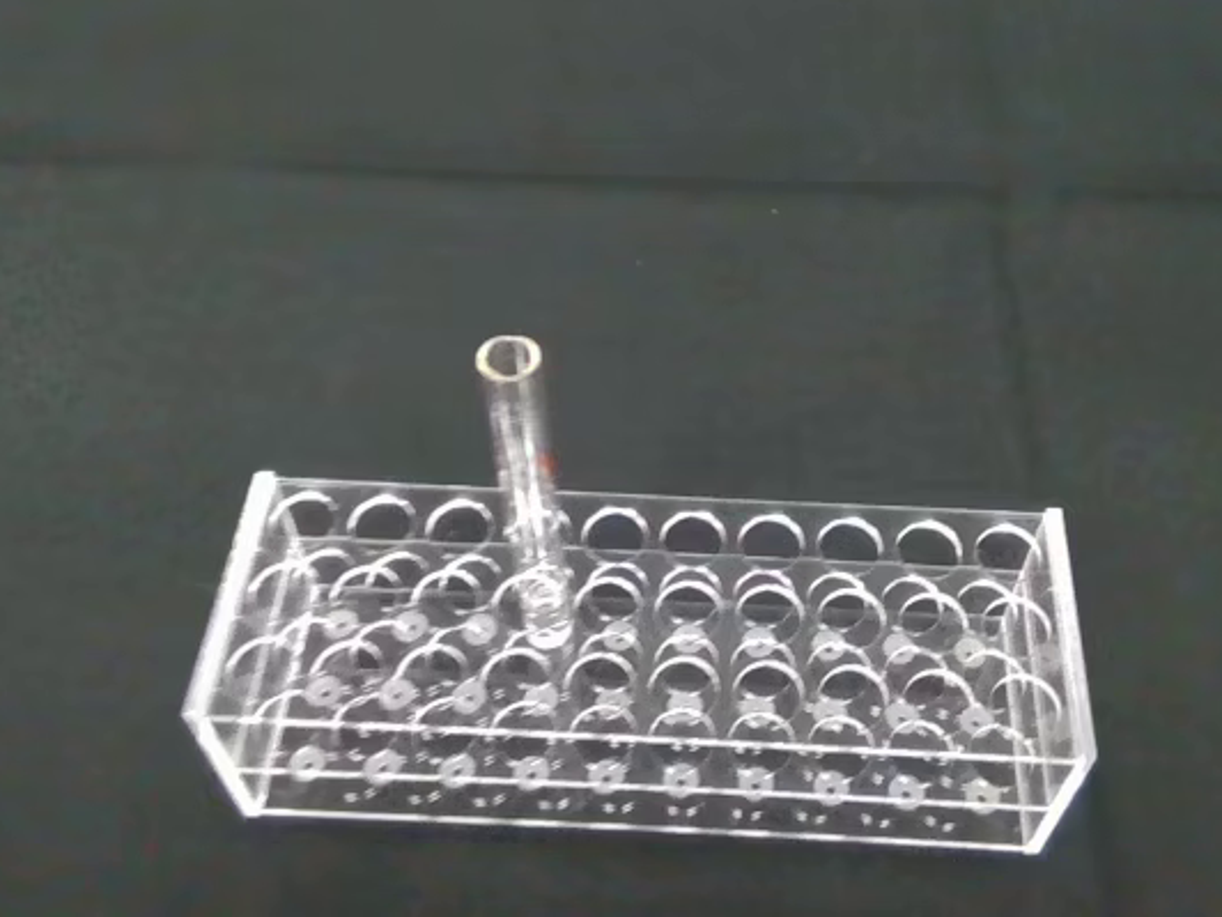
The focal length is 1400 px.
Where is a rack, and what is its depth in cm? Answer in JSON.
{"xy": [639, 676], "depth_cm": 45.8}
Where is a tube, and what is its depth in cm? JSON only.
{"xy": [511, 481], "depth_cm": 40.1}
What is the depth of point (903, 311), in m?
0.582
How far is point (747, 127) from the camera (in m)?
0.653
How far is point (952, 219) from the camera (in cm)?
61.6
